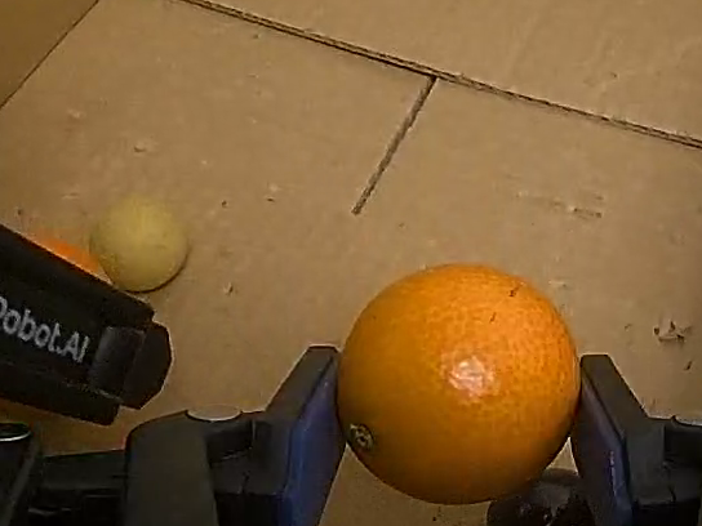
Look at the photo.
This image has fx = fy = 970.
[request] is a 0.5 inches opening between the fingers wide enough for the smooth orange at (458, 364)? True or false?
[reply] false
[request] Which horizontal direction must the smooth orange at (458, 364) itself travel to be centred in the picture?
[reply] left
